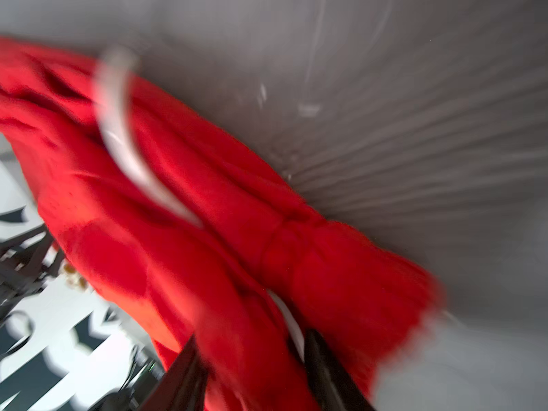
Question: The surface at 395,184: more than 0.055m from the lens or not?
Options: No | Yes
Answer: Yes

Question: Guess how far the surface at 254,14 is from the lens.
Options: 0.07m | 0.05m
Answer: 0.07m

Question: Work out how far the surface at 409,361 is from the camera's viewpoint.
Options: 0.22m | 1.01m | 0.10m | 0.47m
Answer: 0.10m

Question: Report the depth value at the surface at 18,189.
Options: 0.28m | 0.60m | 1.27m | 2.68m
Answer: 0.60m

Question: From the camera, how far is the surface at 314,181?
Options: 0.08m | 0.01m | 0.04m | 0.02m
Answer: 0.08m

Question: Estimate how far from the lens the surface at 517,381 is.
Options: 0.04m | 0.16m | 0.08m | 0.02m
Answer: 0.08m

